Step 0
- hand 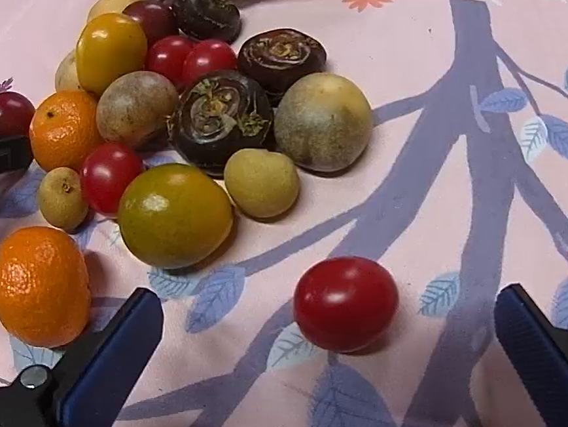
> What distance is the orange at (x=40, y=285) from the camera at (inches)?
4.3
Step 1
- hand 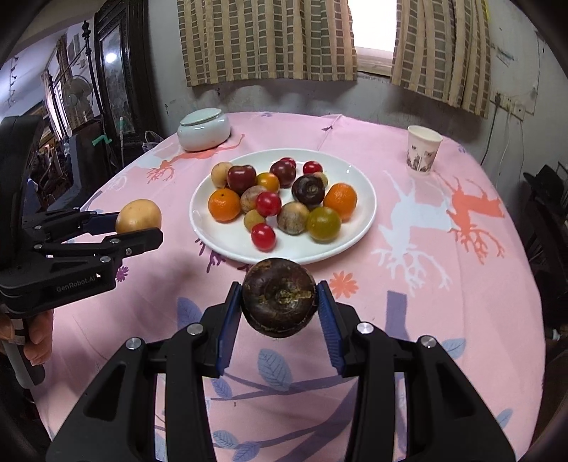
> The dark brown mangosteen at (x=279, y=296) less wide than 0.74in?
No
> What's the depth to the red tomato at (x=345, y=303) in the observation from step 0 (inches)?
4.4
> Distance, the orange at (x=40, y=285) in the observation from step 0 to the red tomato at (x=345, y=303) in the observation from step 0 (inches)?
4.1
